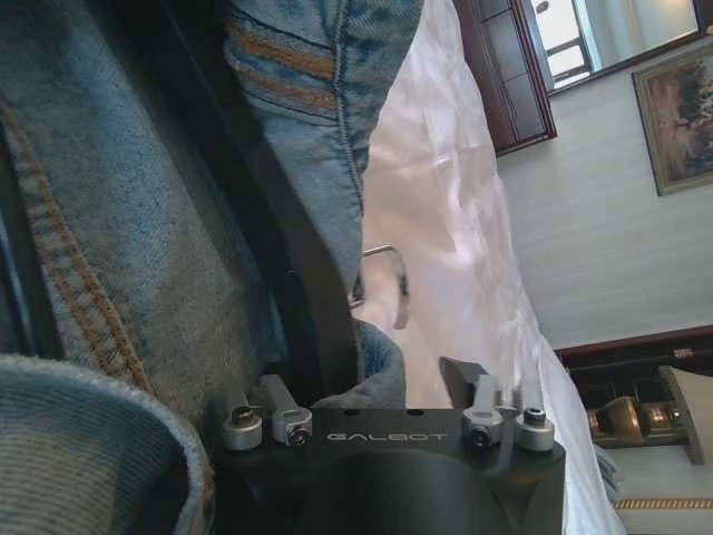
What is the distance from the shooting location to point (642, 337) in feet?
9.493

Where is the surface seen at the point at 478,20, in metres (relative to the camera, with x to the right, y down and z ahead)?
(0.724, -1.416, 2.455)

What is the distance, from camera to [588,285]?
2.975m

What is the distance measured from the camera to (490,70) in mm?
2501

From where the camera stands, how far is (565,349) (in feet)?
10.060

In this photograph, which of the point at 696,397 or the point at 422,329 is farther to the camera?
the point at 696,397

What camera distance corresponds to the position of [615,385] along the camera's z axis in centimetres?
295.1

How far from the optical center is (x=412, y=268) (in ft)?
1.181

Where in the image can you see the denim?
[123, 222]

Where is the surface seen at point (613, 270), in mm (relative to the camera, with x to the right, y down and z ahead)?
(1758, 1, 2901)

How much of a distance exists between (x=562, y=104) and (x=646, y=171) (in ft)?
2.196

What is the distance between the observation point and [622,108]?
265.5 cm

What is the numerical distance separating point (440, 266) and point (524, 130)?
2.438m

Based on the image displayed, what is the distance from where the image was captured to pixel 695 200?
2.646 metres

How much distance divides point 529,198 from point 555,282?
0.616 m

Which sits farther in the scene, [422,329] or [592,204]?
[592,204]

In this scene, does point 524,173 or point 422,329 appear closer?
point 422,329

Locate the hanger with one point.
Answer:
[262,213]

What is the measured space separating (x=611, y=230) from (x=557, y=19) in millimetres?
1361
